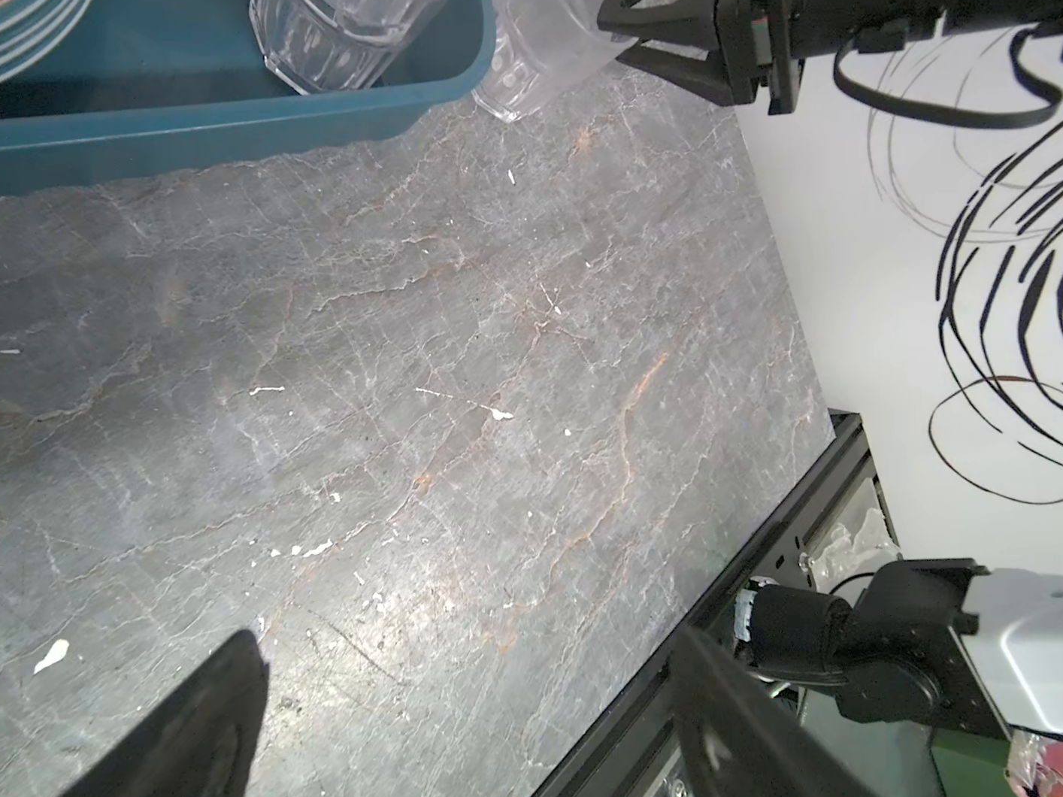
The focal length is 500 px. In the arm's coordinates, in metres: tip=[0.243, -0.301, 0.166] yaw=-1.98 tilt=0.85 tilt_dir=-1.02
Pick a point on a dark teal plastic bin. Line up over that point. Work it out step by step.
Dark teal plastic bin: at (137, 128)
Going straight down, the gripper lands at: (267, 551)
Gap right in the picture: about -0.062 m
Gap up in the picture: about 0.129 m
Picture right, in the arm's axes = (cos(yaw), sin(yaw)) = (cos(-1.98), sin(-1.98)) = (-0.398, -0.917)
Picture up, in the arm's axes = (-sin(yaw), cos(yaw)) = (0.917, -0.398)
Move = gap right * picture right + gap up * picture up = -0.062 * (-0.398, -0.917) + 0.129 * (0.917, -0.398) = (0.143, 0.006) m
Goal = tip + move = (0.243, -0.301) + (0.143, 0.006) = (0.386, -0.295) m
Length of the move = sqrt(0.143^2 + 0.006^2) = 0.143 m
Already lined up (within 0.02 m)? 0.143 >= 0.02, so no
